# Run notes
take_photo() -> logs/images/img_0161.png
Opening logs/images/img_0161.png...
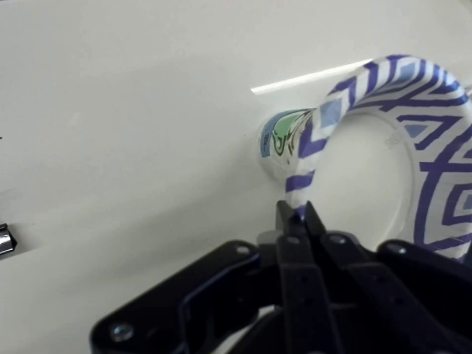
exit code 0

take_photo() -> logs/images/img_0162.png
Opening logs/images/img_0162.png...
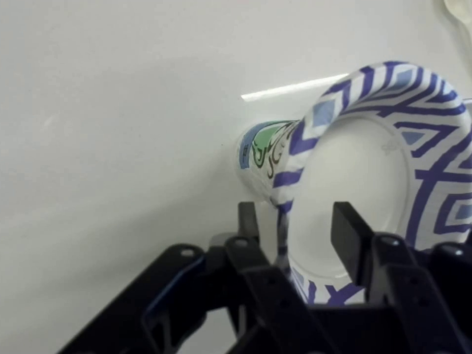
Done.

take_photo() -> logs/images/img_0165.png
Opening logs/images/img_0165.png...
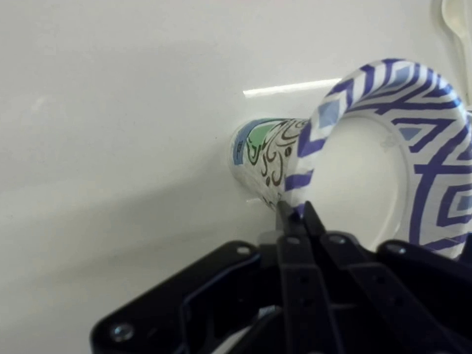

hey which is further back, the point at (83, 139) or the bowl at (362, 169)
the point at (83, 139)
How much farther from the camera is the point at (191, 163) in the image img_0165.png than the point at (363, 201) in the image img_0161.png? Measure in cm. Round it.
8 centimeters
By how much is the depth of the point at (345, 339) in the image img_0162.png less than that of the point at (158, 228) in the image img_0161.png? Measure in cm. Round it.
22 centimeters
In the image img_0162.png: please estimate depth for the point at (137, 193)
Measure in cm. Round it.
28 centimeters
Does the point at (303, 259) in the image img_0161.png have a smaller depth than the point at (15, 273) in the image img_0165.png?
yes
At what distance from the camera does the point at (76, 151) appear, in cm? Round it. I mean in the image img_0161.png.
27 centimeters
